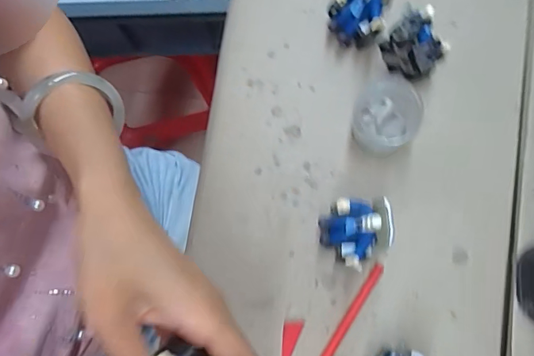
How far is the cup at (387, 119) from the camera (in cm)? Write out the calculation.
Endpoints: (387, 74), (387, 155)
True size ≈ 6.8 cm
Size in pixels = 155 - 74 = 81 px
Focal length ≈ 410 px
Depth = focal length · true size / size in pixels = 410 · 6.8 / 81 = 34.4 cm
